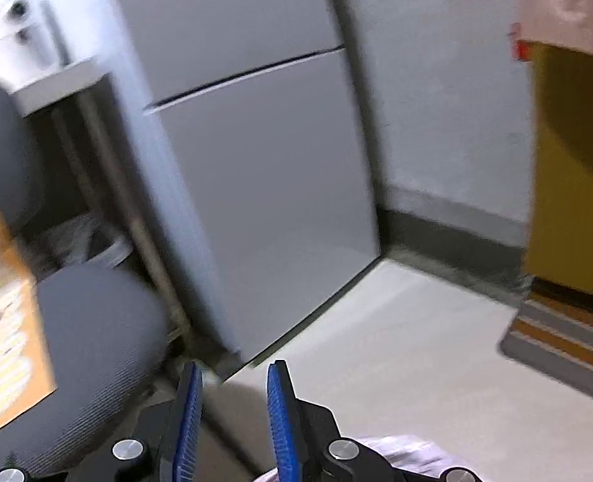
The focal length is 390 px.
What distance is pixel 26,147 from the camera at?
(a) 1038 millimetres (b) 482 millimetres
=> b
At what distance from the camera does pixel 529,278 appear?
(a) 878 millimetres (b) 2443 millimetres (c) 1465 millimetres (d) 4075 millimetres
=> a
What depth would a depth sensor at the camera report for pixel 314,222?
(a) 909 millimetres (b) 1905 millimetres
=> a
Pixel 527,193 is how far from pixel 26,147?
(a) 207 millimetres (b) 1000 millimetres (c) 2198 millimetres (d) 455 millimetres
=> b
Tell me which of pixel 202,343 and pixel 527,193 is more distant from the lens.
(a) pixel 527,193 (b) pixel 202,343
=> b
How far off is pixel 529,278 from pixel 314,222?
(a) 243 millimetres (b) 580 millimetres (c) 376 millimetres (d) 157 millimetres
=> b
Tell me the distance from the camera to pixel 556,300.
(a) 825 millimetres (b) 1247 millimetres
=> a
